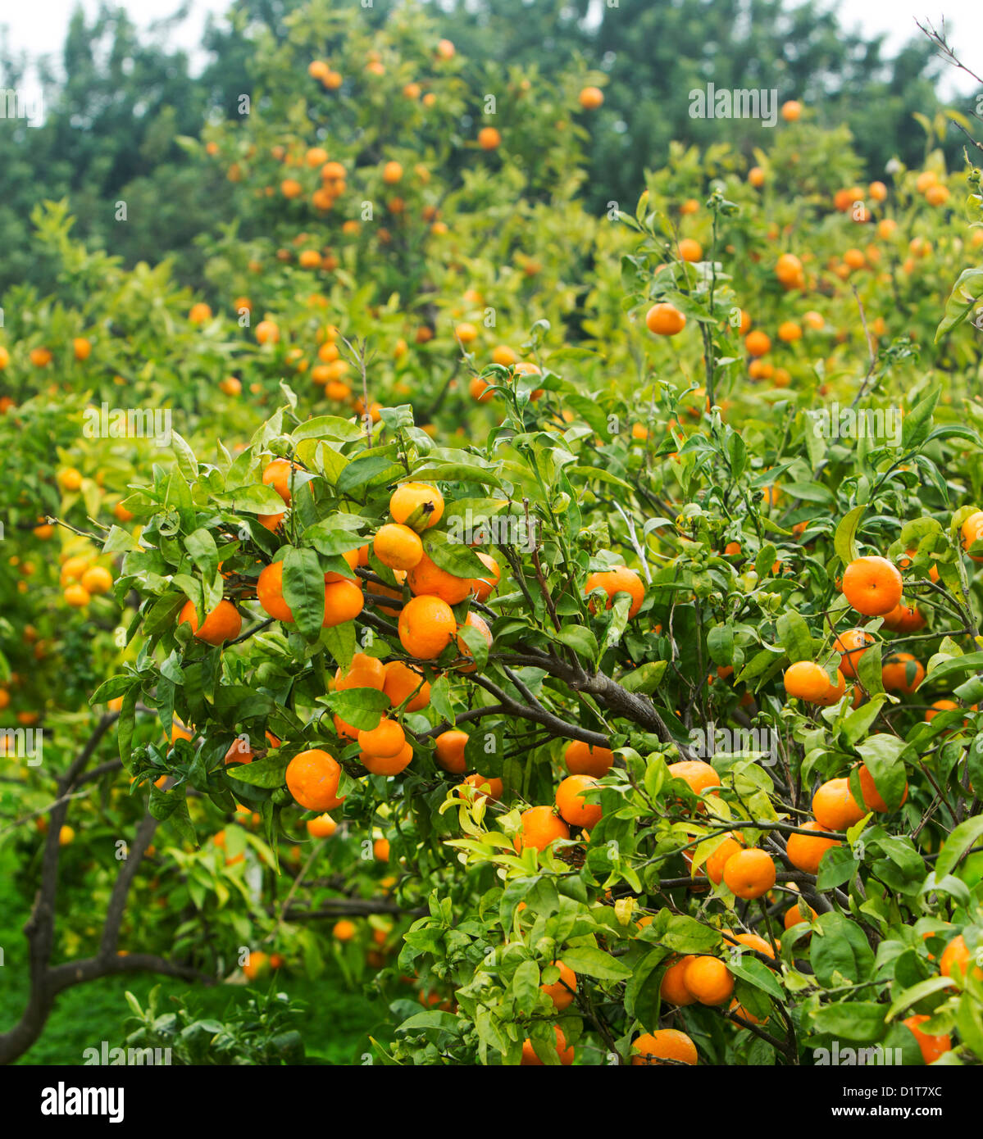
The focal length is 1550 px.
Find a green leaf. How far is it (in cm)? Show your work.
Pixel: (304, 590)
Edges: (295, 546), (311, 640)
Apparent size = sqrt((311 - 295)^2 + (640 - 546)^2) = 95 px
Real size: about 8.2 cm
Distance = focal length * real size / apparent size = 1550 * 8.2 / 95 = 133.8 cm
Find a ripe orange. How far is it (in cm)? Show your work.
Pixel: (663, 1048)
Edges: (631, 1049), (695, 1047)
Apparent size = sqrt((695 - 631)^2 + (1049 - 1047)^2) = 64 px
Real size: about 6.2 cm
Distance = focal length * real size / apparent size = 1550 * 6.2 / 64 = 150.2 cm
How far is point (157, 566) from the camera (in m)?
1.378
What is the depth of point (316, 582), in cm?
133.6
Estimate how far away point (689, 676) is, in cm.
173.3
